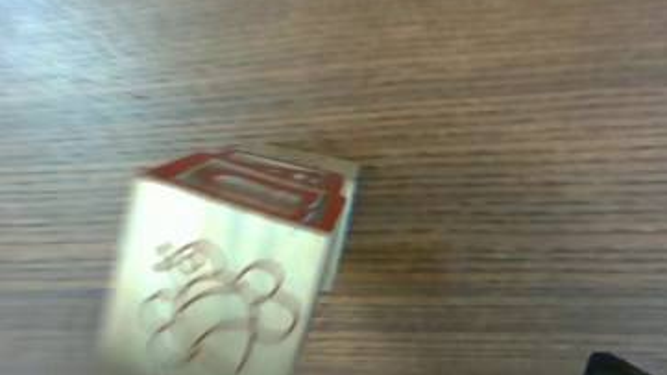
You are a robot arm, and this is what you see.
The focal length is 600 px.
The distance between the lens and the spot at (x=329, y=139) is 172 millimeters.
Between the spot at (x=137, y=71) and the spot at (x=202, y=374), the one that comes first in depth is the spot at (x=202, y=374).
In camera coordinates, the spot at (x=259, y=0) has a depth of 167 millimeters.
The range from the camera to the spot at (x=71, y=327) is 191 millimeters.
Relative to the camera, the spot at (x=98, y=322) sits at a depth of 190 millimeters.
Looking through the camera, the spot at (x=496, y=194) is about 171 millimeters away.
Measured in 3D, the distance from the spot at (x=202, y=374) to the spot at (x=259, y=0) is 111 millimeters.
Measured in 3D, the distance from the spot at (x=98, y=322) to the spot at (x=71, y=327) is 10 millimeters.
